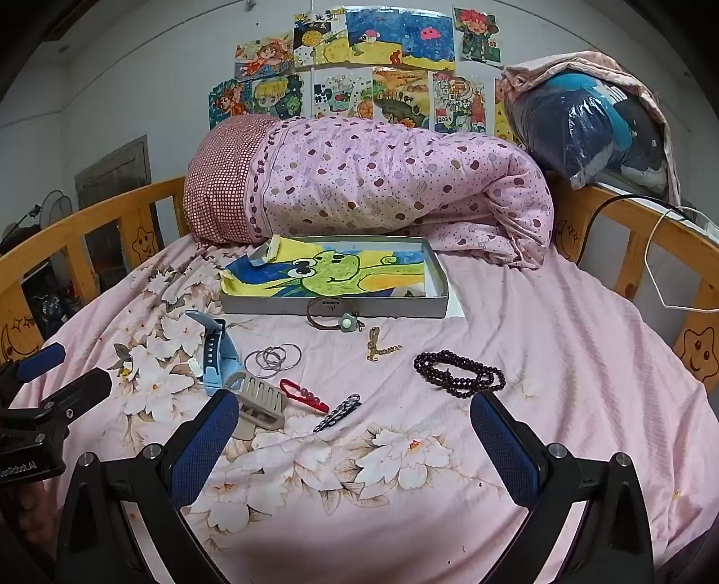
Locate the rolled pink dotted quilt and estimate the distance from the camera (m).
(369, 179), 0.510 m
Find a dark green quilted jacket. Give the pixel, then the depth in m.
I can't spot any dark green quilted jacket.
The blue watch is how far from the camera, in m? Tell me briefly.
The camera sees the blue watch at a depth of 0.258 m.
